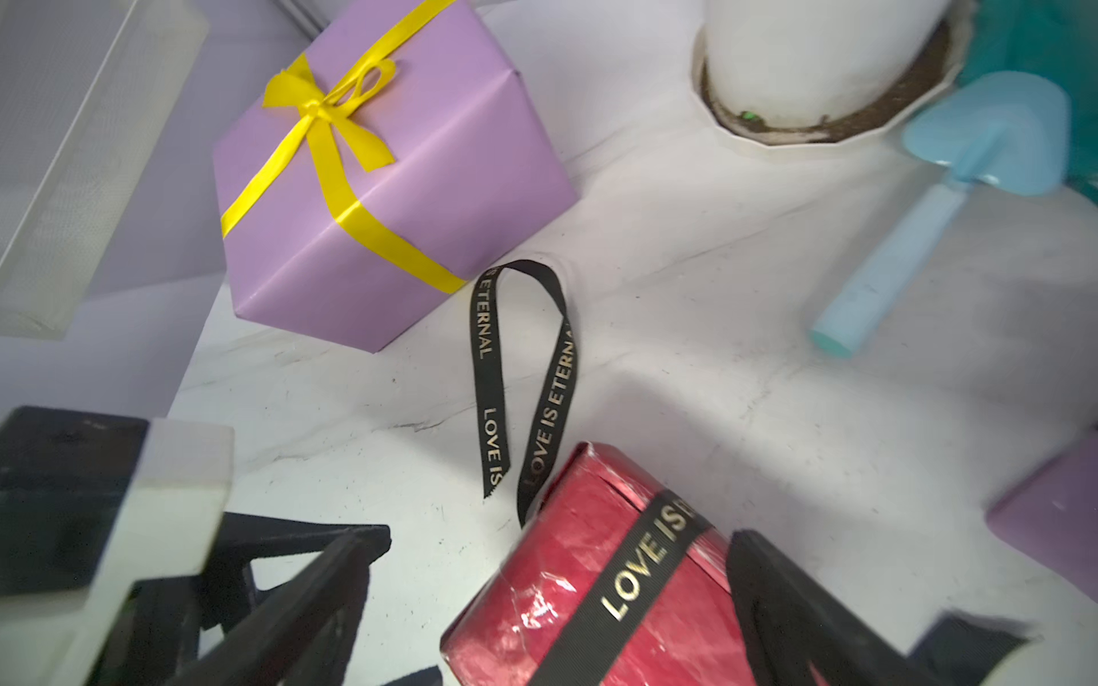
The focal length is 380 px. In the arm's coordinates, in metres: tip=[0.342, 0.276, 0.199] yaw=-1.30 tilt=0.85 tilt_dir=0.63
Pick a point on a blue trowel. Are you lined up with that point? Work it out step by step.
Blue trowel: at (926, 224)
Going straight down, the gripper lands at: (624, 514)
Gap right in the picture ≈ 0.168 m
Gap up in the picture ≈ 0.142 m
Picture right, in the arm's axes = (cos(yaw), sin(yaw)) = (cos(-1.30), sin(-1.30)) = (0.267, -0.964)
Picture up, in the arm's axes = (-sin(yaw), cos(yaw)) = (0.964, 0.267)
Move = gap right × picture right + gap up × picture up = 0.168 × (0.267, -0.964) + 0.142 × (0.964, 0.267) = (0.182, -0.124) m
New position = tip + move = (0.342, 0.276) + (0.182, -0.124) = (0.524, 0.152) m
Length of the move = √(0.182² + (-0.124)²) = 0.220 m
Lined up (within 0.02 m)? 0.220 ≥ 0.02, so no
